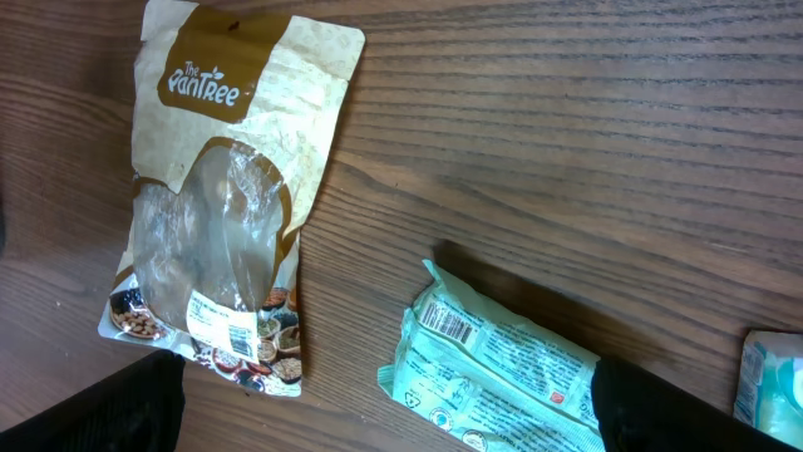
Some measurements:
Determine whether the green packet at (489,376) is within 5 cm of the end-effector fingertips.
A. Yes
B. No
B.
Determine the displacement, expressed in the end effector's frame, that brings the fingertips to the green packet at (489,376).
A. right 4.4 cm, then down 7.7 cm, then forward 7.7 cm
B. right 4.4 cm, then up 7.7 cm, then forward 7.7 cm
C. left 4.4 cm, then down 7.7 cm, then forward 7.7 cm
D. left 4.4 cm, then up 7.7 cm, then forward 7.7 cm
A.
